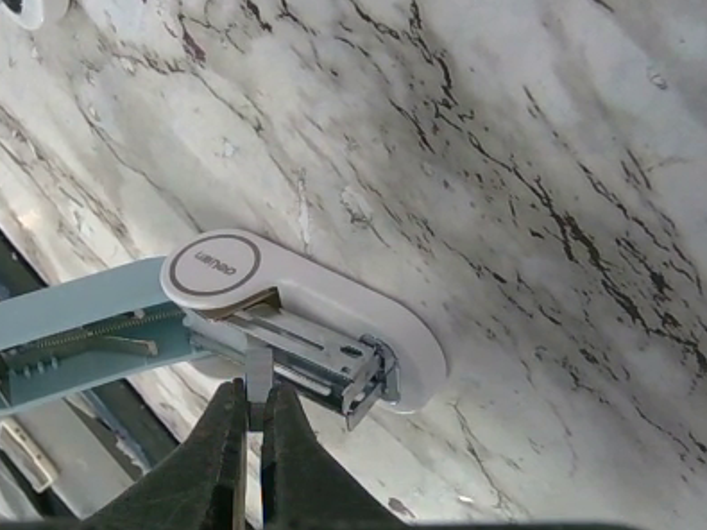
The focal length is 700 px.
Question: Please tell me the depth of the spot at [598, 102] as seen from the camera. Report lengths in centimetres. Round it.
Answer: 9 centimetres

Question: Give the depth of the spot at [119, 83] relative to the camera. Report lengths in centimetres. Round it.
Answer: 17 centimetres

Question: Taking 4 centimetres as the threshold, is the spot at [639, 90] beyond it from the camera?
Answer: yep

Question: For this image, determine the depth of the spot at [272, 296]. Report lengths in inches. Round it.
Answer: 6 inches

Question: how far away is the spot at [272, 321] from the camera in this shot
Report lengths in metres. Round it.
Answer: 0.15 metres

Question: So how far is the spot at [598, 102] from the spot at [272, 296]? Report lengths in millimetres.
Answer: 83 millimetres

